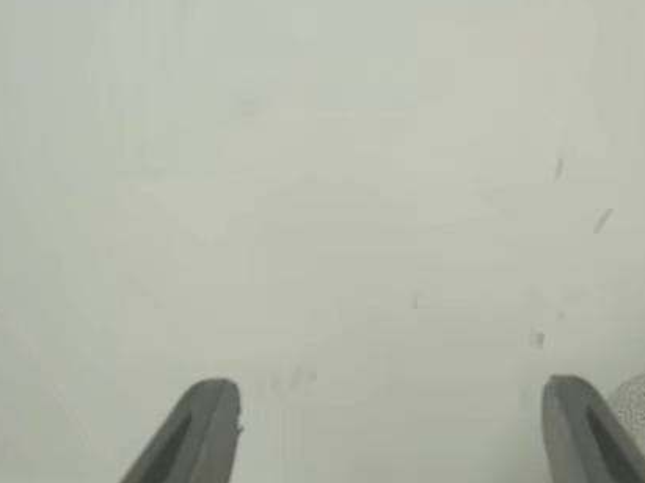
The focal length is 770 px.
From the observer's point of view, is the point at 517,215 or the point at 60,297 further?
the point at 60,297

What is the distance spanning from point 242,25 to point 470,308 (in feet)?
0.748

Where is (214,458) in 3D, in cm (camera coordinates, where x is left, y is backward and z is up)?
(1.4, -10.0, -2.8)

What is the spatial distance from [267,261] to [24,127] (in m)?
0.175

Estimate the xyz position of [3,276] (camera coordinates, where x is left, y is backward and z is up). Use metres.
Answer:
(0.226, -0.587, -0.027)

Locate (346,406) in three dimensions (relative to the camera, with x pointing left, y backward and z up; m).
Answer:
(-0.018, -0.575, -0.124)

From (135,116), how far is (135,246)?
0.090m

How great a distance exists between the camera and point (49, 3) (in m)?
0.509

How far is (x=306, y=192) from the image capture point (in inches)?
20.49

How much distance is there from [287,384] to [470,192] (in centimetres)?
20.0

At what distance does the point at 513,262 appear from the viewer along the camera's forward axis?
50.9 centimetres

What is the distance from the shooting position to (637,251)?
491 mm

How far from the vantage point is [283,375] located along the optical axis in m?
0.574

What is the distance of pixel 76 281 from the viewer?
0.576 m

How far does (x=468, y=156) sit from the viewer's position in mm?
492

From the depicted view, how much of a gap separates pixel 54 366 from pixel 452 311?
309 mm

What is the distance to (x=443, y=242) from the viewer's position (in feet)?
1.687

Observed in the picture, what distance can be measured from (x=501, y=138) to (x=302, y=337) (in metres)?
0.198

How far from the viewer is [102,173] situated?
1.780 ft
